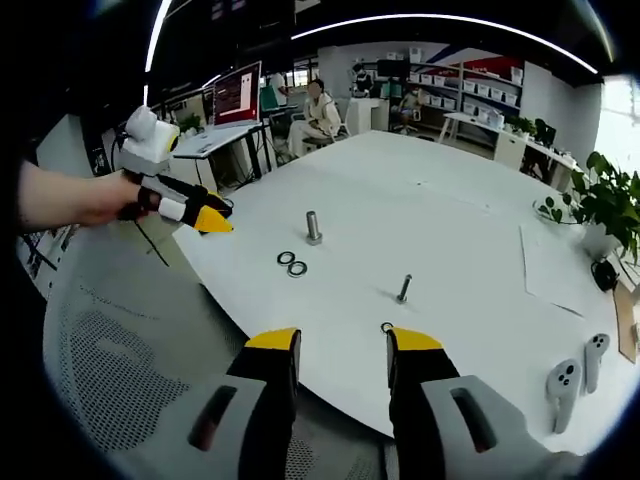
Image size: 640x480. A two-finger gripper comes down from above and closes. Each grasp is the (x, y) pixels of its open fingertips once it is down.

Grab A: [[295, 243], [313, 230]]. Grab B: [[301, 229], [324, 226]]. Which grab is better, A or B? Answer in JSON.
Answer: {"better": "B", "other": "finger_hits_object"}

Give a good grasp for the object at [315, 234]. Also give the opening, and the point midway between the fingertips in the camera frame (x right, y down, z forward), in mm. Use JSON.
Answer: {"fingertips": [[298, 227], [327, 226]], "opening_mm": 56, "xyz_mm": [-41, -22, 400]}

